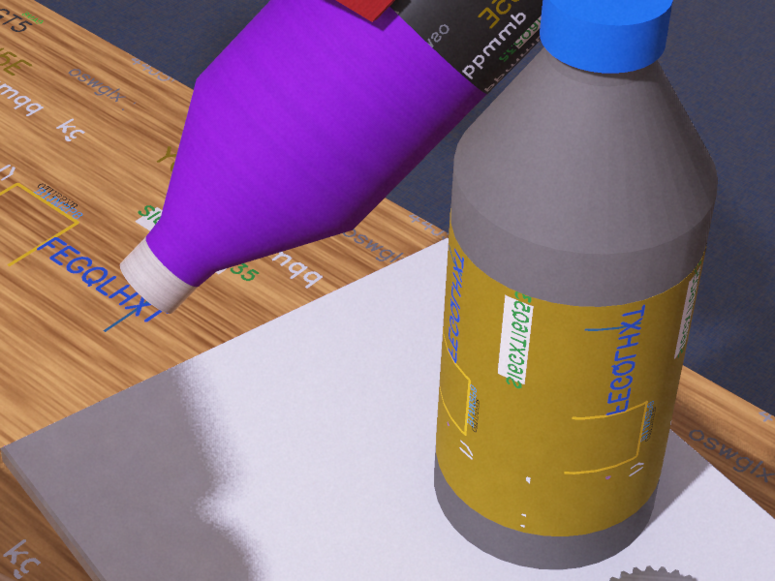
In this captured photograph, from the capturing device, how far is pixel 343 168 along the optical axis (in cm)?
63.9

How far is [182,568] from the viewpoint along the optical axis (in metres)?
0.474

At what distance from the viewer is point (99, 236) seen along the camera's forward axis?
1010mm

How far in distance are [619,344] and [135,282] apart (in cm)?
30.5

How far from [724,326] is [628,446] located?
1576 millimetres

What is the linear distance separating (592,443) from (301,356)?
0.129 meters

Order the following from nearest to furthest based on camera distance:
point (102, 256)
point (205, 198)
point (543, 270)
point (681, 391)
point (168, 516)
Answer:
1. point (543, 270)
2. point (168, 516)
3. point (205, 198)
4. point (681, 391)
5. point (102, 256)

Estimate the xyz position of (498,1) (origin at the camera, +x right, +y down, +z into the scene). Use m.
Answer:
(0.041, -0.108, 0.621)

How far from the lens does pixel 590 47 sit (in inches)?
14.99

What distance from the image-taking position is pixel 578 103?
391 mm

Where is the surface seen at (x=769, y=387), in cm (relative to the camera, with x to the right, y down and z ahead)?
(44.0, 11.2, 191.3)

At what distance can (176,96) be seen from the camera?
1119 mm

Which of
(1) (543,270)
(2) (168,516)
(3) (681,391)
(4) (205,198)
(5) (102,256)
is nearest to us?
(1) (543,270)

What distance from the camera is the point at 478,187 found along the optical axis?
409 mm

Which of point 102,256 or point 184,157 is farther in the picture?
point 102,256

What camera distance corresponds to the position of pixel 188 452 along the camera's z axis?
0.508 metres

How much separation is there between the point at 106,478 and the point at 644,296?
0.594ft

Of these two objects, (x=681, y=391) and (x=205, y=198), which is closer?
(x=205, y=198)

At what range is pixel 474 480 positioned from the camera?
46.6 cm

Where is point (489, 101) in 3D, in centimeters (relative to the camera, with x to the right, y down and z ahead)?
(14.3, -26.4, 232.0)

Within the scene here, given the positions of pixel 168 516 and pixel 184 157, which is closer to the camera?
pixel 168 516

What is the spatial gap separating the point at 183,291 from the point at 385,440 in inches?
7.60

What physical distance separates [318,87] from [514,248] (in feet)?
0.787
